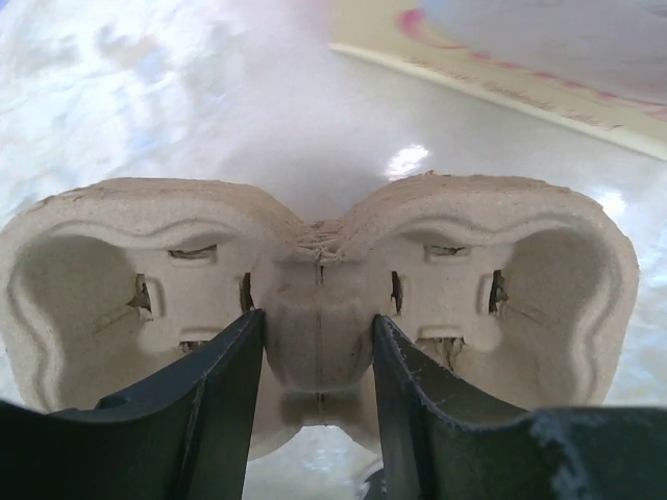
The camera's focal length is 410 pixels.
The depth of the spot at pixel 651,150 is 23.3 cm.
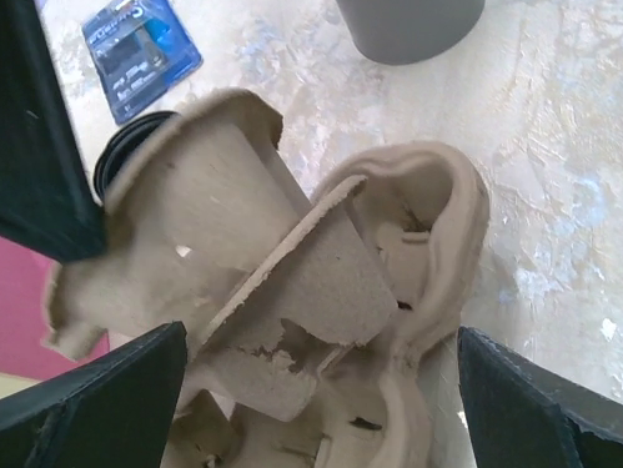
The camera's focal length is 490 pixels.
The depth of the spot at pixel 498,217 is 28.4 cm.
